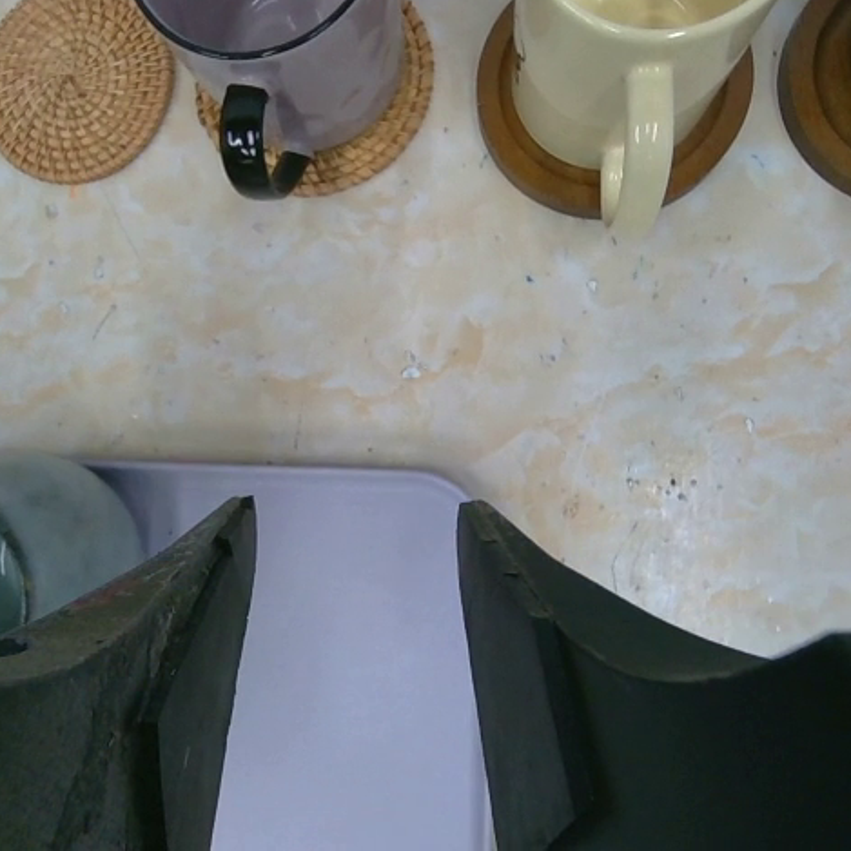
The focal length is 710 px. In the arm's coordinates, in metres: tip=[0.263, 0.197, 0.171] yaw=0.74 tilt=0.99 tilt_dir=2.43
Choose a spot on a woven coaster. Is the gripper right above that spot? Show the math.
Woven coaster: pixel (75, 80)
Spot straight below the gripper: (427, 509)
Gap right in the image ≈ -0.163 m
Gap up in the image ≈ 0.198 m
Image right, in the arm's axes = (cos(yaw), sin(yaw)) = (cos(0.74), sin(0.74)) = (0.738, 0.674)
Image up, in the arm's axes = (-sin(yaw), cos(yaw)) = (-0.674, 0.738)
Move = gap right * image right + gap up * image up = -0.163 * (0.738, 0.674) + 0.198 * (-0.674, 0.738) = (-0.254, 0.036) m
Target = tip + move = (0.263, 0.197) + (-0.254, 0.036) = (0.009, 0.233) m
Distance to move = sqrt((-0.254)^2 + 0.036^2) = 0.257 m
Lined up (within 0.02 m)? 0.257 >= 0.02, so no
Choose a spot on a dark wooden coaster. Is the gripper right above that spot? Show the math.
Dark wooden coaster: pixel (554, 184)
Spot straight below the gripper: (427, 509)
Gap right in the image ≈ 0.053 m
Gap up in the image ≈ 0.132 m
Image right, in the arm's axes = (cos(yaw), sin(yaw)) = (cos(0.74), sin(0.74)) = (0.738, 0.674)
Image up, in the arm's axes = (-sin(yaw), cos(yaw)) = (-0.674, 0.738)
Move = gap right * image right + gap up * image up = 0.053 * (0.738, 0.674) + 0.132 * (-0.674, 0.738) = (-0.050, 0.133) m
Target = tip + move = (0.263, 0.197) + (-0.050, 0.133) = (0.213, 0.330) m
Distance to move = sqrt((-0.050)^2 + 0.133^2) = 0.142 m
Lined up (within 0.02 m)? 0.142 >= 0.02, so no
